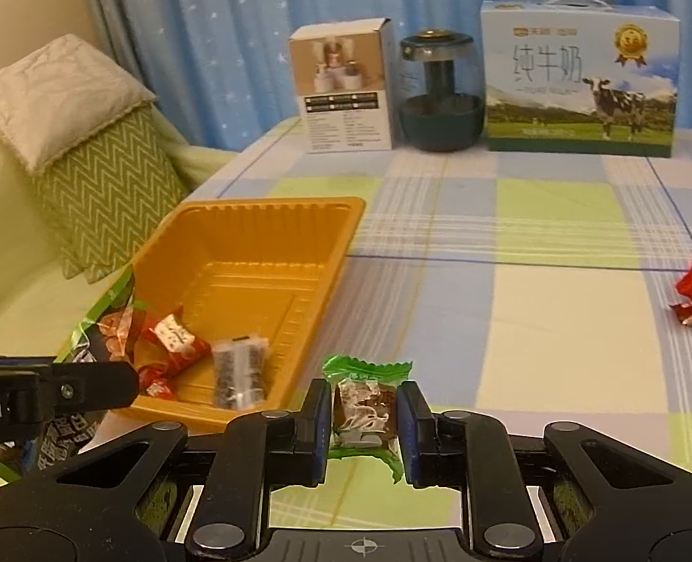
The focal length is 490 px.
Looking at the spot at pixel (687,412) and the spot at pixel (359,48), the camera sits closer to the spot at pixel (687,412).
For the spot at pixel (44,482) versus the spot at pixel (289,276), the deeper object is the spot at pixel (289,276).
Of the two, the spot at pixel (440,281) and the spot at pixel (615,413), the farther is the spot at pixel (440,281).
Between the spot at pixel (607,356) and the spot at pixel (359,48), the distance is 0.51 metres.
